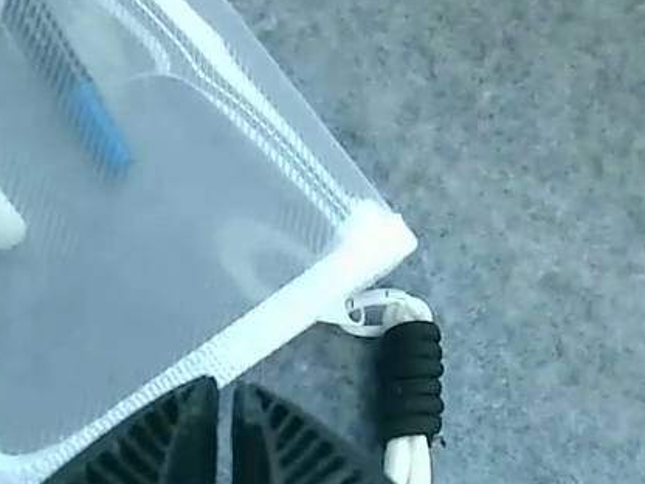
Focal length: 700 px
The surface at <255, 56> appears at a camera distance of 22 cm.
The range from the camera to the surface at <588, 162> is 25 cm.
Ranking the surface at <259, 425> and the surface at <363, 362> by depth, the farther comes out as the surface at <363, 362>.
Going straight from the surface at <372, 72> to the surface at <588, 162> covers 8 cm.
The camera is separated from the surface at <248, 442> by 12 cm.
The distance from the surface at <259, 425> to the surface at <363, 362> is 9 cm.
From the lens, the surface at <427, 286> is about 21 cm away.
